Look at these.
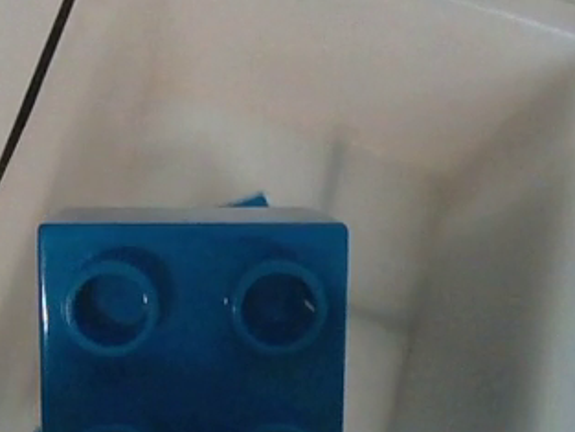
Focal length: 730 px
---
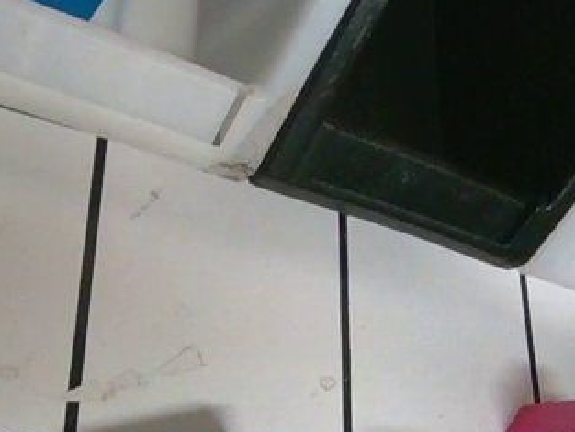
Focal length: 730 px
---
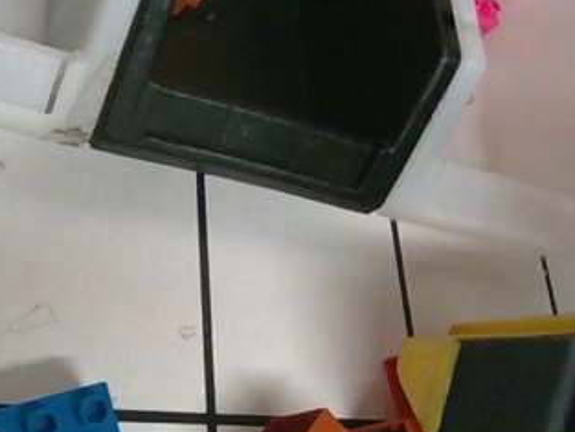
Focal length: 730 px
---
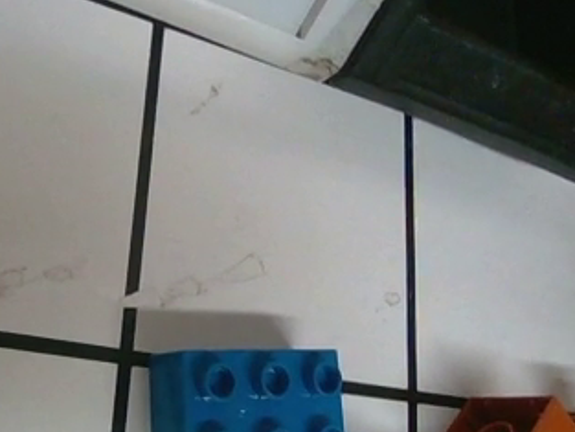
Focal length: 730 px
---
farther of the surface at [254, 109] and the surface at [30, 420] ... The surface at [254, 109].
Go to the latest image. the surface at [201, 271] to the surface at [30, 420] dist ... 6.2 centimeters.
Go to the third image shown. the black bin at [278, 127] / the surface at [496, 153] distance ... 17.7 centimeters.
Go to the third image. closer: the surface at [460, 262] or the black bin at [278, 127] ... The black bin at [278, 127].
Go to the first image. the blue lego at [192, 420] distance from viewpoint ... 7.4 centimeters.
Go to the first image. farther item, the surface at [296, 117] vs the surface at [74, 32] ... The surface at [296, 117].
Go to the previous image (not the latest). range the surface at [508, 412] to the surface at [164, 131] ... 14.0 centimeters.
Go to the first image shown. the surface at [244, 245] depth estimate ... 7.3 centimeters.
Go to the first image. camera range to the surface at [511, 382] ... 16.5 centimeters.
